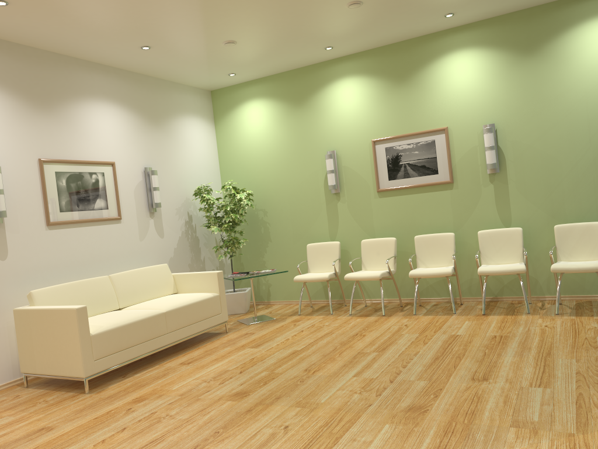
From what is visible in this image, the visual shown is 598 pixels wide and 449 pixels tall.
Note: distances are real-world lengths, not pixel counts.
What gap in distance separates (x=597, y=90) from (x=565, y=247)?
68.1 inches

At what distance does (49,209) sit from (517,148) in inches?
207

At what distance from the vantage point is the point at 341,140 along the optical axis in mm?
7074

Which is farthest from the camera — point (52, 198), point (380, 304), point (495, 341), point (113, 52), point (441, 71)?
point (380, 304)

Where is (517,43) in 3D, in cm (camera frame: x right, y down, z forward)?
(251, -208, 597)

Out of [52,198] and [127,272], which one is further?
[127,272]

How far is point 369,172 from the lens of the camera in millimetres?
6922

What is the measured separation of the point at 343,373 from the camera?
13.7ft

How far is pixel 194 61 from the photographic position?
647 centimetres

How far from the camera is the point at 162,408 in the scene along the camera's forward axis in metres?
3.84

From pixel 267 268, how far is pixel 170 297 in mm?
1628

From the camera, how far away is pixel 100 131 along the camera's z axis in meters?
6.08

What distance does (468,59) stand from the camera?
20.4ft

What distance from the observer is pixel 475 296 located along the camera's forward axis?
21.0 ft

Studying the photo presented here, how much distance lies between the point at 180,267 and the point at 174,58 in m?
2.73

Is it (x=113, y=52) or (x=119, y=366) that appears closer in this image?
(x=119, y=366)

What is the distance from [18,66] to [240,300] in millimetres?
3895

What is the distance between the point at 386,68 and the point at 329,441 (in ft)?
16.5

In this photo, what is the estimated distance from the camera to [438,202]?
6.52 m

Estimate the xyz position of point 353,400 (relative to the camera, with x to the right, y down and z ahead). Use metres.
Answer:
(0.38, 1.22, 3.58)

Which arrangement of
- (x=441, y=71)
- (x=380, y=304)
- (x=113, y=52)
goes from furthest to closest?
1. (x=380, y=304)
2. (x=441, y=71)
3. (x=113, y=52)

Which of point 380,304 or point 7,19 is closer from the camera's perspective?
point 7,19

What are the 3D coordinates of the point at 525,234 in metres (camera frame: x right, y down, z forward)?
(2.66, 0.11, 6.07)
